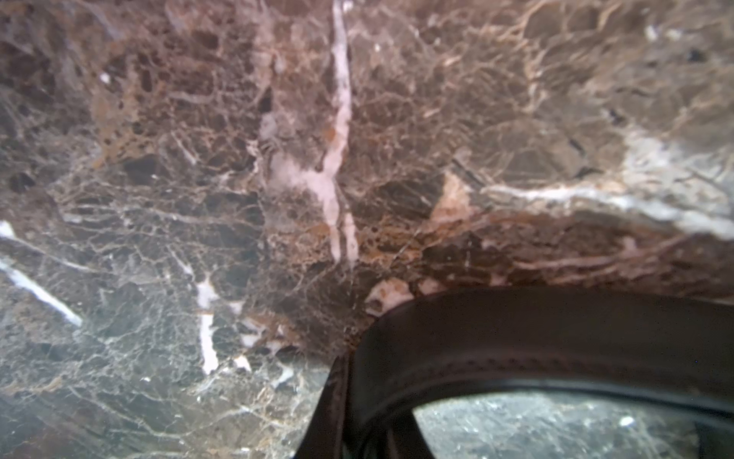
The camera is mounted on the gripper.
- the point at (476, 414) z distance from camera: 9cm
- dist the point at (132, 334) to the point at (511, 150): 15cm
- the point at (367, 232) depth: 8cm
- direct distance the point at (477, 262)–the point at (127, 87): 11cm
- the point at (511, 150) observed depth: 7cm
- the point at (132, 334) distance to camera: 10cm
